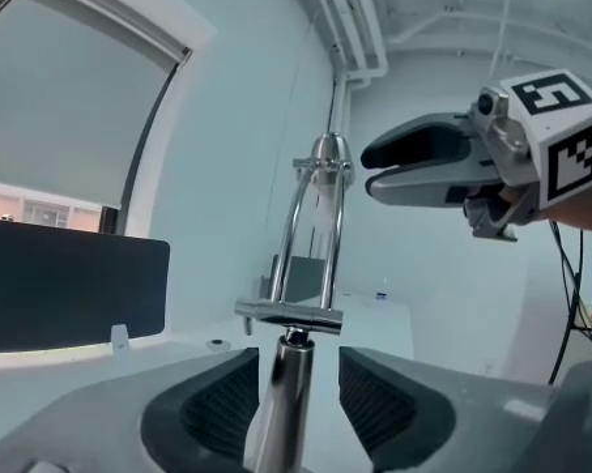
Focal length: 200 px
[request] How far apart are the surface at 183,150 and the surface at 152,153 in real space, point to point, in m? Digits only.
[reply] 0.114
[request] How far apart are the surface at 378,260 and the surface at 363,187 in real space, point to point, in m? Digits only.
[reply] 0.618
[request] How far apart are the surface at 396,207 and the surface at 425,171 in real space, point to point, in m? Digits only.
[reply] 1.501
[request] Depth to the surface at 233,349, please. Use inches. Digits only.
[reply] 18.2
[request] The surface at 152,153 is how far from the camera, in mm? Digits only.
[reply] 533
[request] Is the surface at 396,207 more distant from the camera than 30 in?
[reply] yes
